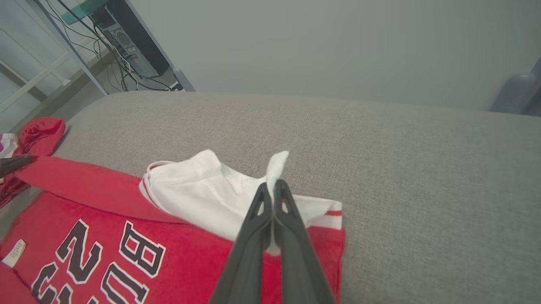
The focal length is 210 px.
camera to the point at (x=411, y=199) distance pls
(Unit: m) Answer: 0.163m
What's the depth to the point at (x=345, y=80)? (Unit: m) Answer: 0.521m
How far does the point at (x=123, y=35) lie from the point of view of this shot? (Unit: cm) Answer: 100.1cm
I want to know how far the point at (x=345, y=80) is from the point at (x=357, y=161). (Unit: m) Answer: 0.390m
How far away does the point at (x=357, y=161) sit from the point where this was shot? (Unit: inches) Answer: 7.7in
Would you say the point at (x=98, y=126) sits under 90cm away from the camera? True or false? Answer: true
